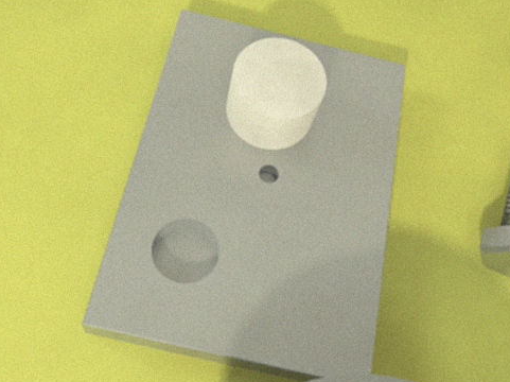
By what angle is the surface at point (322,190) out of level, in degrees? 0
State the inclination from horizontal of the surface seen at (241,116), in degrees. 90
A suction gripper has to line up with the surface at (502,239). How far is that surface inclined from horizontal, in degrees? 60
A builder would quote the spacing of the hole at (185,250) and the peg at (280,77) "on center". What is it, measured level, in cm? 8.5
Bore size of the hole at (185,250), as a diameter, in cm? 3.1
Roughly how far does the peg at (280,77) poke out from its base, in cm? 3.2
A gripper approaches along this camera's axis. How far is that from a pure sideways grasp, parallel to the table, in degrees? 66
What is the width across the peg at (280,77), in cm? 4.5
